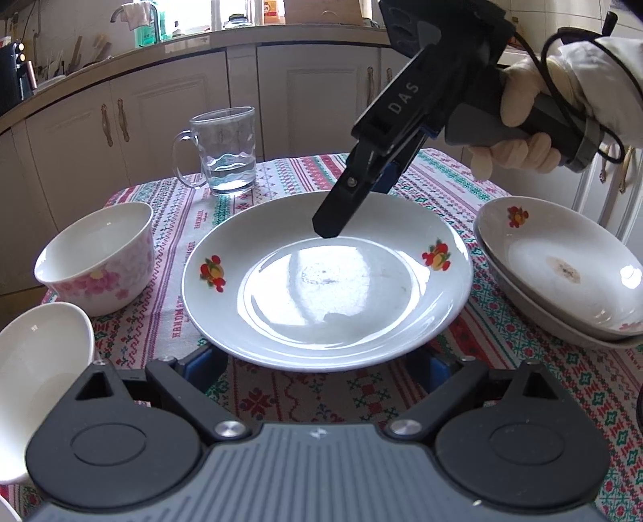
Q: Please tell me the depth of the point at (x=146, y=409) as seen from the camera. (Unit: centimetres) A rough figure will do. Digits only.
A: 6
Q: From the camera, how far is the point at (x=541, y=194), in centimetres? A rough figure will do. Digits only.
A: 69
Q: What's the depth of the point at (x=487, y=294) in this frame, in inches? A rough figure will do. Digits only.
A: 8
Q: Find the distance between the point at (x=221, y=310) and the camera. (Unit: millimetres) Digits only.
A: 163
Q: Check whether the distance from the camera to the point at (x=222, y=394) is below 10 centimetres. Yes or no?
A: no
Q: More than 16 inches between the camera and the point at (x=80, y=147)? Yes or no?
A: yes
